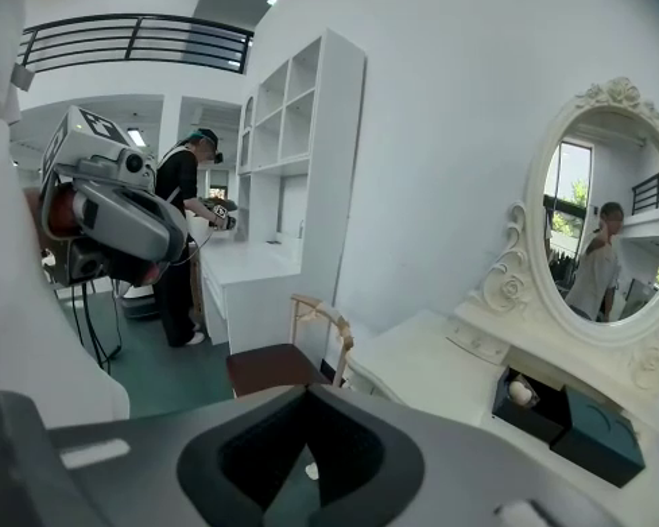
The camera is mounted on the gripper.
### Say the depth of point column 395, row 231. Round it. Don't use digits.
thirty-five inches

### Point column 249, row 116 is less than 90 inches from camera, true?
yes

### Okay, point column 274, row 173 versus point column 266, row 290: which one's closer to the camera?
point column 266, row 290

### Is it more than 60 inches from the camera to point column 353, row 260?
no

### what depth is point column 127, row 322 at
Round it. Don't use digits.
fifty-six inches

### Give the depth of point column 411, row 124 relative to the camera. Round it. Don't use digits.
thirty-one inches

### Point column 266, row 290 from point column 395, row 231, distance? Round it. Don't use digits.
twenty-five inches

